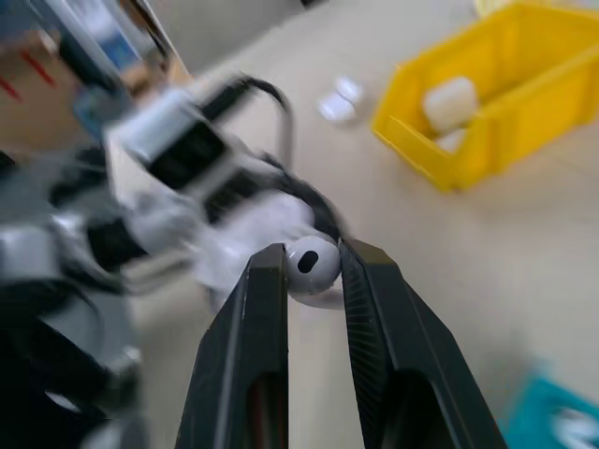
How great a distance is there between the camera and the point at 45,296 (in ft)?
0.954

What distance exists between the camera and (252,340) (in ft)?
0.202

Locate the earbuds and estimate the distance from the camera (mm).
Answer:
(311, 267), 98 mm

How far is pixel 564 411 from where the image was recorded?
0.194 meters

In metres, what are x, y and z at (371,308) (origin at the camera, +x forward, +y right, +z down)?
(0.067, 0.014, 0.015)

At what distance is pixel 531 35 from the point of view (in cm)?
36.8

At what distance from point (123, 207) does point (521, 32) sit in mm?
427

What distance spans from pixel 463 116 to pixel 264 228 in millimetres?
301

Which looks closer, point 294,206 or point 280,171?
point 294,206

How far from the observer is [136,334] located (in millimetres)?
374

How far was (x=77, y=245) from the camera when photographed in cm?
30.7

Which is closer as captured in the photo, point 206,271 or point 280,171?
point 206,271

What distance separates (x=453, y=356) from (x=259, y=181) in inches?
7.04

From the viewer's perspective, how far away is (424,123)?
386 mm

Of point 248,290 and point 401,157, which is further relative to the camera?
point 401,157

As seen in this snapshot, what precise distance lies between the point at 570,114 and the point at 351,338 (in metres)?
0.349

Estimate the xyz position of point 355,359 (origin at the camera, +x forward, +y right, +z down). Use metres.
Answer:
(0.074, 0.012, 0.027)

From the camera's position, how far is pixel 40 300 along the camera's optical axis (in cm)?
29.1
